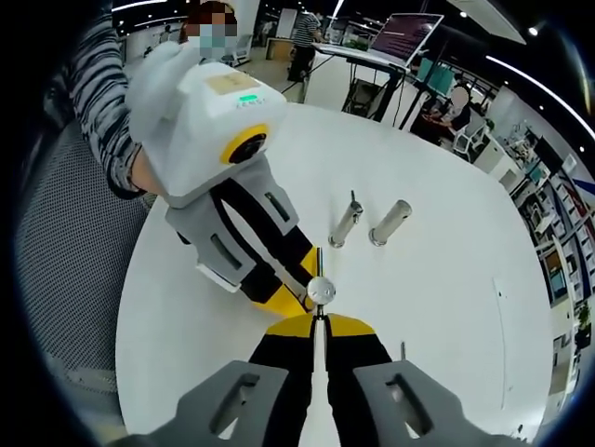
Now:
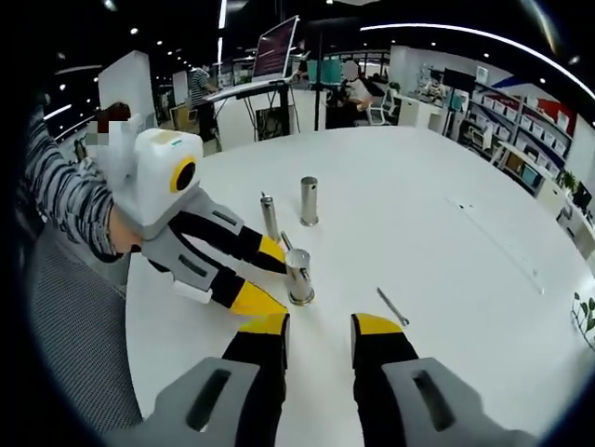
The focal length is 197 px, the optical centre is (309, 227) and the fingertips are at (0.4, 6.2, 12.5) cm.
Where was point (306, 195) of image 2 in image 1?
[391, 218]
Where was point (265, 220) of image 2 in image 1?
[342, 220]
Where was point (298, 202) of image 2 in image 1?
[379, 217]
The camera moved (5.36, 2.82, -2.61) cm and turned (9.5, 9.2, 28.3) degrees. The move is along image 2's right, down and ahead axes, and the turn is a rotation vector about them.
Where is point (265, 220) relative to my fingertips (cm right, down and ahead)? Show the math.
In image 1: (342, 220)
Lens distortion: small
Corrected for the turn = (342, 220) rotated by (-9.5, -9.2, -28.3) degrees = (312, 244)
Disparity in x = 312 - 265 = 47 px
Pixels from centre = 312 - 309 = 3 px
Depth = (focal length * move right - pixels from centre * move ahead) / disparity = (197 * 5.36 - 3 * (-2.61)) / 47 = (1055.92 - (-7.83)) / 47 = 1063.75 / 47 = 22.6 cm
Right of the camera = (x - centre x) * depth / focal length = (265 - 309) * 22.6 / 197 = -5.0 cm
Down from the camera = (y - centre y) * depth / focal length = (220 - 227) * 22.6 / 197 = -0.8 cm
Offset = (right, down, depth) - fingertips = (-5.0, -0.8, 22.6) - (0.4, 6.2, 12.5) = (-5.4, -7.0, 10.1) cm
If I closed now, would that point be between the fingertips? no
